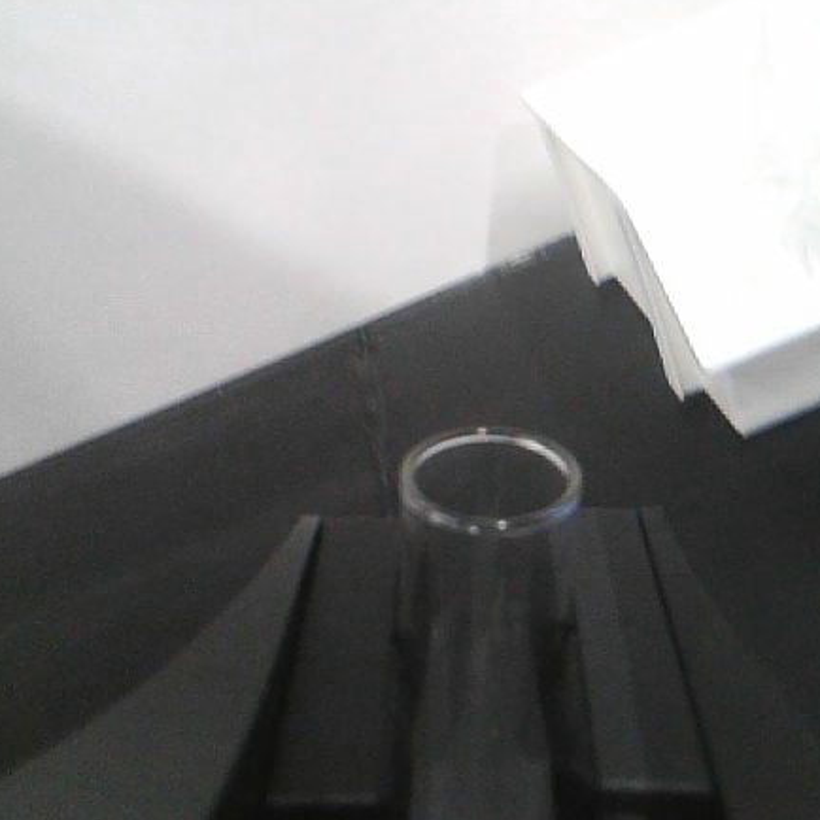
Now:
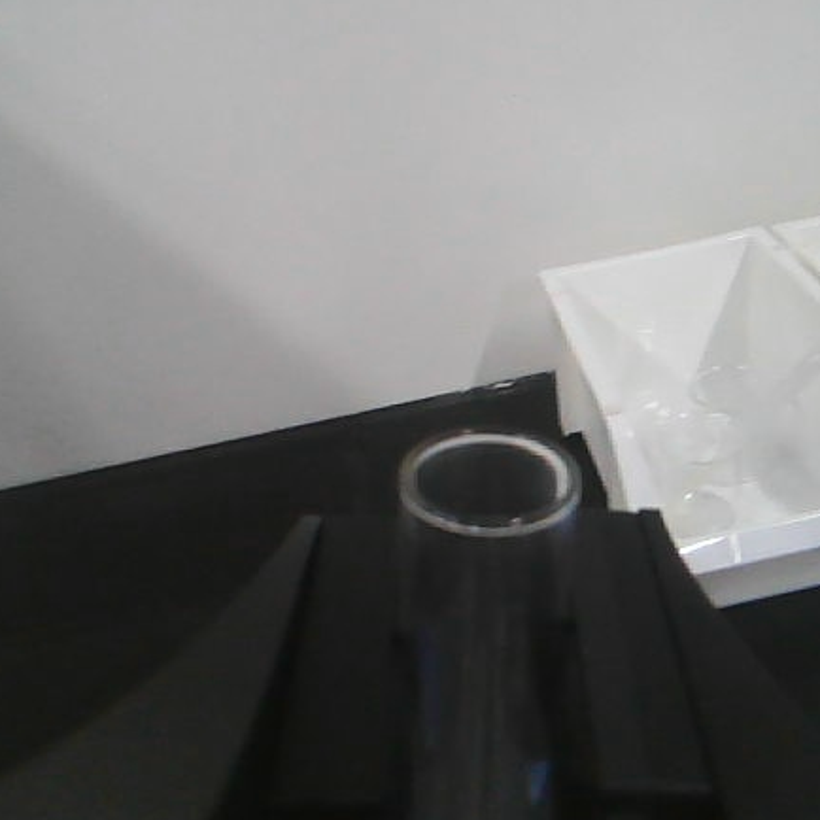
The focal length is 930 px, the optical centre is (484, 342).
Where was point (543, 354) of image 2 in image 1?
[556, 213]
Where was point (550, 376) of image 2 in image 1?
[571, 238]
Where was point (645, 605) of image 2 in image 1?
on the gripper
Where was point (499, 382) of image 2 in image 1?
[515, 255]
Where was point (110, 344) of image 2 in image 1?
[76, 289]
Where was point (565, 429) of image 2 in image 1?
[596, 280]
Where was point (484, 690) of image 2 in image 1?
moved
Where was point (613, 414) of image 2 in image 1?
[623, 185]
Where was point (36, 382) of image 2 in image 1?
[7, 347]
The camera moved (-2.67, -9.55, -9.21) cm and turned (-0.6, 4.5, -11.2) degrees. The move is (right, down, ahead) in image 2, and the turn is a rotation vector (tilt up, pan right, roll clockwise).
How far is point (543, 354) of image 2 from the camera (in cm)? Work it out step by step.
Match in image 1: (556, 213)
Lens distortion: small
With the camera's turn undone = (556, 213) rotated by (0.6, -4.5, 11.2) degrees = (508, 213)
Shift in y = 213 − 354 = -141 px
Pixels from centre = 213 − 342 = -129 px
Depth = (focal length × move down − pixels from centre × move ahead) / shift = (930 × (-9.55) − (-129) × (-9.21)) / (-141) = (-8881.5 − 1188.09) / (-141) = -10069.59 / (-141) = 71.4 cm
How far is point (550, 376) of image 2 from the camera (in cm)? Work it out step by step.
Match in image 1: (571, 238)
Lens distortion: small
With the camera's turn undone = (571, 238) rotated by (0.6, -4.5, 11.2) degrees = (518, 240)
Shift in y = 240 − 376 = -136 px
Pixels from centre = 240 − 342 = -102 px
Depth = (focal length × move down − pixels from centre × move ahead) / shift = (930 × (-9.55) − (-102) × (-9.21)) / (-136) = (-8881.5 − 939.42) / (-136) = -9820.92 / (-136) = 72.2 cm
